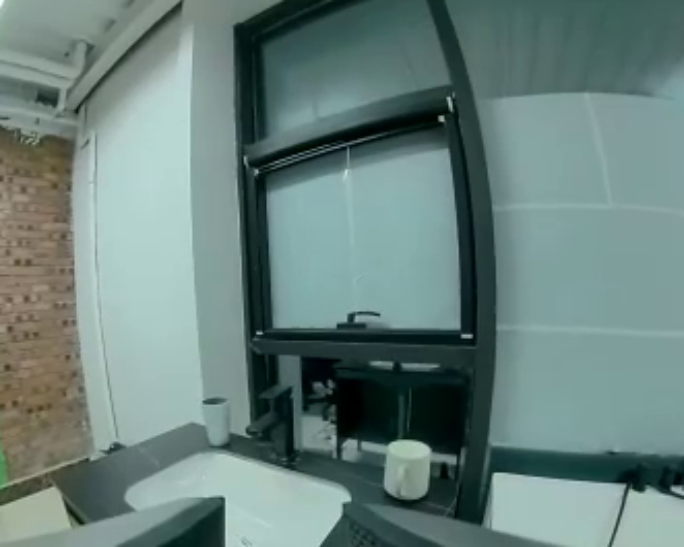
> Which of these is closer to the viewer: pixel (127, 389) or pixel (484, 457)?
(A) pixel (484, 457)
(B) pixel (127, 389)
A
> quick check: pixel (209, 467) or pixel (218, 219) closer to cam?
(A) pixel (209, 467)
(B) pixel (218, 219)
A
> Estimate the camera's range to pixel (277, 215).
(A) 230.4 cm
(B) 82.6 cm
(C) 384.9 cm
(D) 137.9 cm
D
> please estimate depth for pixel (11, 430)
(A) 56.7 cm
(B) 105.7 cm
B
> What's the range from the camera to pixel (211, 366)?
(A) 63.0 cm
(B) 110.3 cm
B
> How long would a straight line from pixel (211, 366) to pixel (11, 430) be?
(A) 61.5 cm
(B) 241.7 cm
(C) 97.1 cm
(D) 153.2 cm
D
